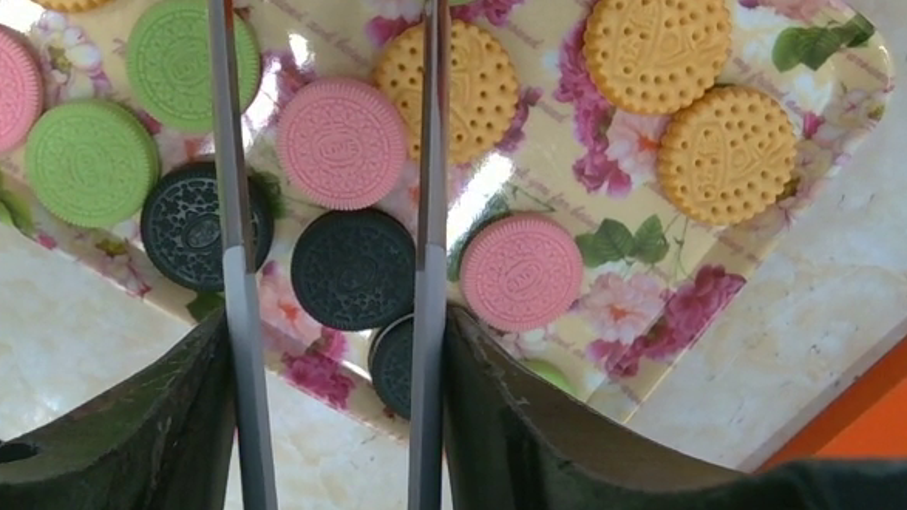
What width must the gripper clear to close on the pink cookie located at 342,142? (in inches) A rough figure will do.

2 in

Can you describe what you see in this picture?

Two gripper fingers reach over a flower-patterned tray holding round pink, green, black and golden cookies, on a pale marbled surface.

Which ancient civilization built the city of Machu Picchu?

Machu Picchu was built by the Inca.

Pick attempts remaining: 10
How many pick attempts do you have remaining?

I have 10 pick attempts remaining.

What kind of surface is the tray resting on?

A pale, marbled surface

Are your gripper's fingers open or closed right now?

Open

